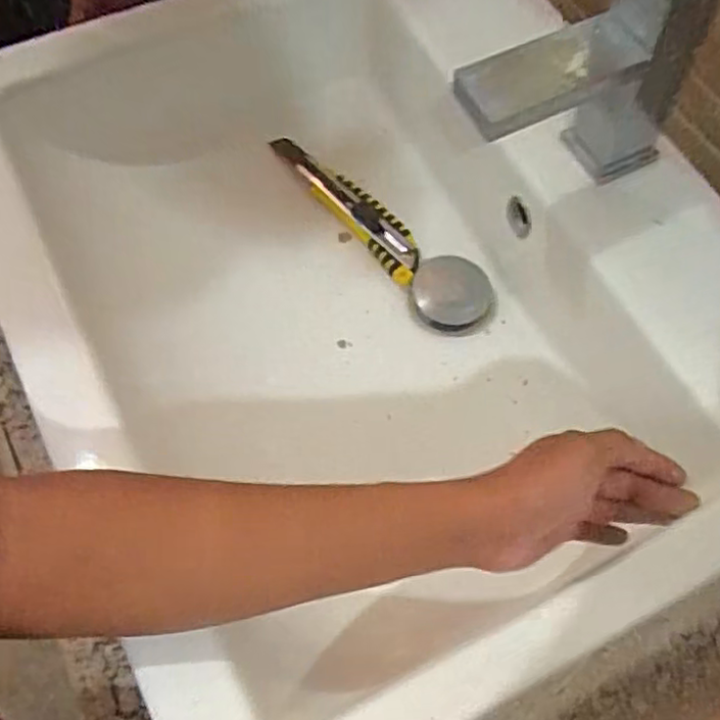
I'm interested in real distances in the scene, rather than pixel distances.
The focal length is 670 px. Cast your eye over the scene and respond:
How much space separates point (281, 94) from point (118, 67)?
0.135 m

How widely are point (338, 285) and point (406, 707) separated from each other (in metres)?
0.349

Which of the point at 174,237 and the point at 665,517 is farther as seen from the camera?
the point at 174,237

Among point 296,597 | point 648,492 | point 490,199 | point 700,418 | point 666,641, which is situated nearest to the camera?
point 296,597

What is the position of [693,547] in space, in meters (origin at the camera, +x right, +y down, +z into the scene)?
(0.188, 0.105, 0.353)

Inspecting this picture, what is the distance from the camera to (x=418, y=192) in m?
0.588

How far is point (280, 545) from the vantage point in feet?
1.034

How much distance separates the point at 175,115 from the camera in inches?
24.11

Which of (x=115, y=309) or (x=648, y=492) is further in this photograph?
(x=115, y=309)

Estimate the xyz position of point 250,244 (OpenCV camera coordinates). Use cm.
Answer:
(-9.0, -9.4, 60.0)

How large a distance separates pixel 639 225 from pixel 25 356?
0.408 m

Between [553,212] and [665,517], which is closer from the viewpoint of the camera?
[665,517]

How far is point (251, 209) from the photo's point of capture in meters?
0.618

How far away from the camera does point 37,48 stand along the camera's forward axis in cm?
56.1

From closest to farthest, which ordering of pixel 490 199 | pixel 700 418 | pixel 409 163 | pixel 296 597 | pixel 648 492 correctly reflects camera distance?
pixel 296 597
pixel 648 492
pixel 700 418
pixel 490 199
pixel 409 163

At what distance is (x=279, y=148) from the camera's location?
64.0 centimetres

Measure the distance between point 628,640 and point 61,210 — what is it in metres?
0.545

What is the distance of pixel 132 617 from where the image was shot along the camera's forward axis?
0.311 m

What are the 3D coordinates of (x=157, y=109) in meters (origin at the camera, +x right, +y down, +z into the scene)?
(-0.165, -0.202, 0.608)

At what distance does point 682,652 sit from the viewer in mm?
461

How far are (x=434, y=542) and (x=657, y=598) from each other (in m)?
0.130

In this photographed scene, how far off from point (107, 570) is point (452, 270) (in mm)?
376

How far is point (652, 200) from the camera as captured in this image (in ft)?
1.566
